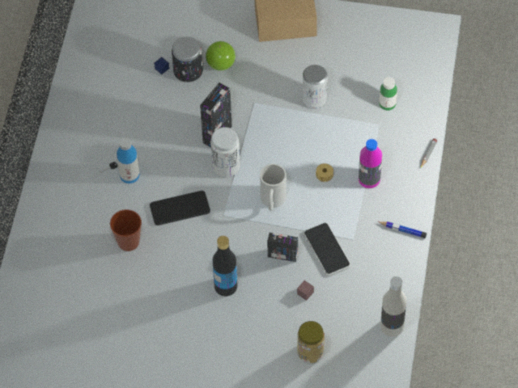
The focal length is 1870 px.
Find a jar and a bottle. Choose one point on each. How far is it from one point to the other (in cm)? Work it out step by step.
Jar: at (225, 152), depth ~ 487.2 cm
Bottle: at (224, 268), depth ~ 466.7 cm
Difference across the image ~ 29.5 cm
Depth difference = 487.2 - 466.7 = 20.5 cm
Total distance = sqrt(difference across the image**2 + depth difference**2) = sqrt(29.5**2 + 20.5**2) = 35.9 cm
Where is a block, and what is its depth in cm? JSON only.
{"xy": [161, 65], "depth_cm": 513.8}
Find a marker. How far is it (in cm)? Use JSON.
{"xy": [404, 229], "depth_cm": 486.6}
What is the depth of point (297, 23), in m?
5.160
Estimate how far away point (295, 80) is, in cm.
514.1
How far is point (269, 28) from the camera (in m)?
5.164
